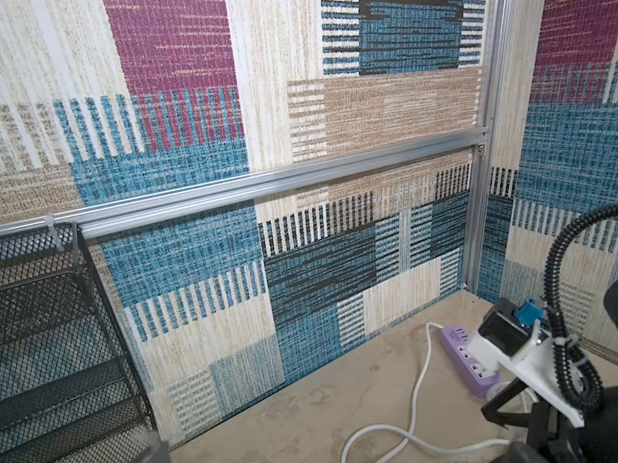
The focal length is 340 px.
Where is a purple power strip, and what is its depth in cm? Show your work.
Pixel: (453, 338)
Opposite edges: (443, 328), (489, 388)
Size in the image = sqrt((489 - 443)^2 + (388 - 328)^2) = 76 px
True size ≈ 15.3 cm
Depth = focal length * true size / size in the image = 340 * 15.3 / 76 = 68.4 cm
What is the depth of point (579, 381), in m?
0.259
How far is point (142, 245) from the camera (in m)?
0.442
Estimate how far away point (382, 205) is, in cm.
68.7
